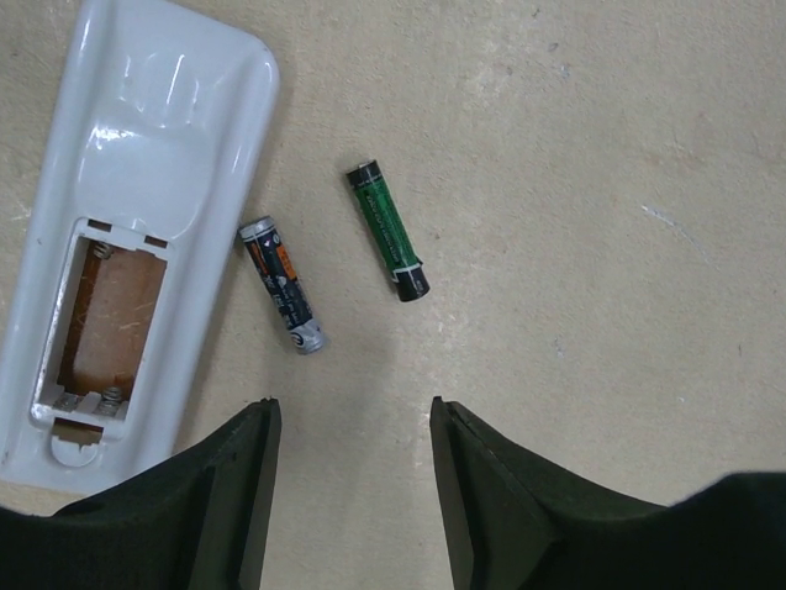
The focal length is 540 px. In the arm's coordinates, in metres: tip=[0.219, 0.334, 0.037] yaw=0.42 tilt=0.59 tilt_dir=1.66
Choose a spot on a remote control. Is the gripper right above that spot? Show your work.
Remote control: at (164, 108)
Going straight down, the gripper lands at: (339, 362)
Error right in the picture: about -0.045 m
Error up in the picture: about 0.075 m
Picture right, in the arm's axes = (cos(yaw), sin(yaw)) = (cos(0.42), sin(0.42)) = (0.913, 0.408)
Picture up, in the arm's axes = (-sin(yaw), cos(yaw)) = (-0.408, 0.913)
Move = error right * picture right + error up * picture up = -0.045 * (0.913, 0.408) + 0.075 * (-0.408, 0.913) = (-0.072, 0.050) m
Goal = tip + move = (0.219, 0.334) + (-0.072, 0.050) = (0.147, 0.384) m
Distance to move = sqrt((-0.072)^2 + 0.050^2) = 0.088 m
Lined up (within 0.02 m)? 0.088 >= 0.02, so no
